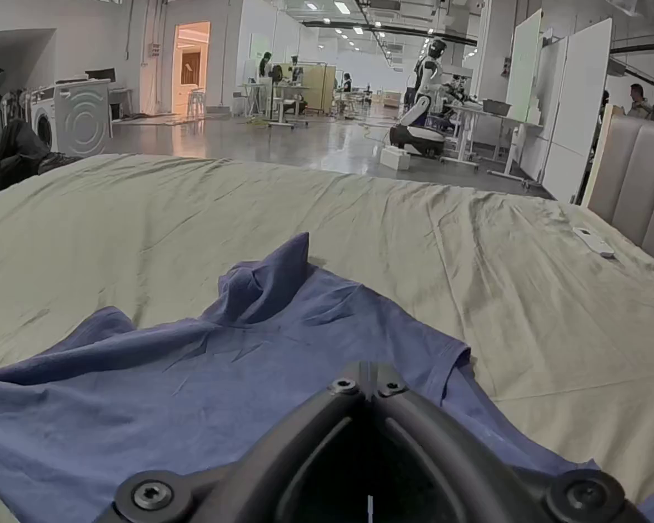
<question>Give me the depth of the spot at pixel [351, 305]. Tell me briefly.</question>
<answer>Measured from the camera, the spot at pixel [351, 305] is 39 centimetres away.</answer>
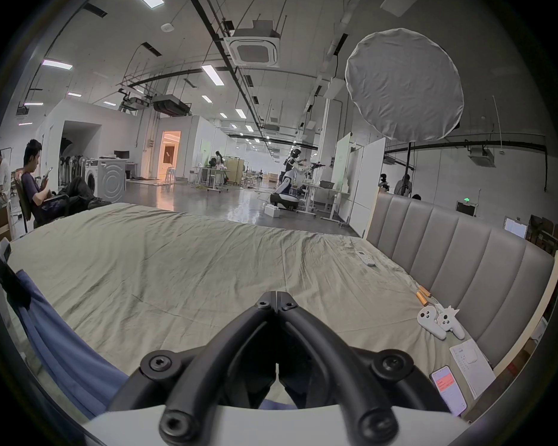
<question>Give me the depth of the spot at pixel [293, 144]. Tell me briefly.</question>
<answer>Measured from the camera, the spot at pixel [293, 144] is 679 centimetres away.</answer>
